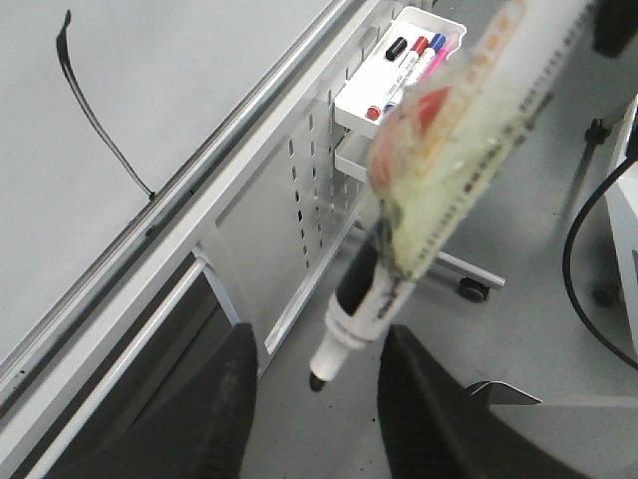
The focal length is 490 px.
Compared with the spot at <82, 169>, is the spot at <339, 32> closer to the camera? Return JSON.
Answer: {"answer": false}
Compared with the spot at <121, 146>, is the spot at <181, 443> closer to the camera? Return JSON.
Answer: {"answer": true}
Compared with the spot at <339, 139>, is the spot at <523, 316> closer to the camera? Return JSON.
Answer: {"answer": false}
